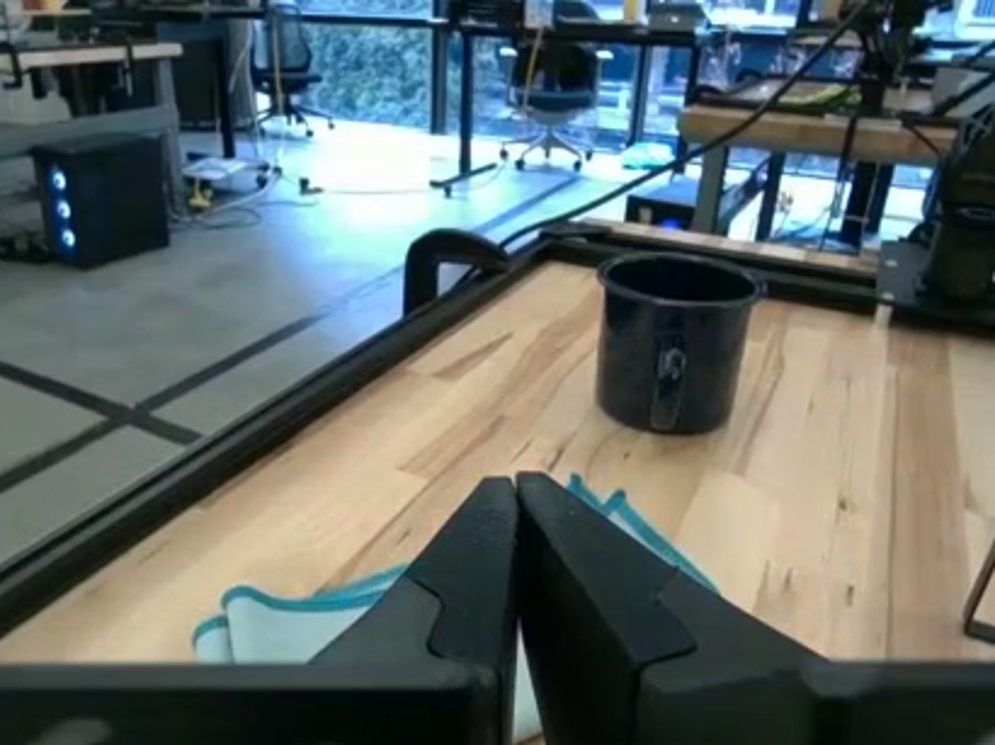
**Question:** Are my fingertips within 0.7 metres of the black mug?
**Answer:** yes

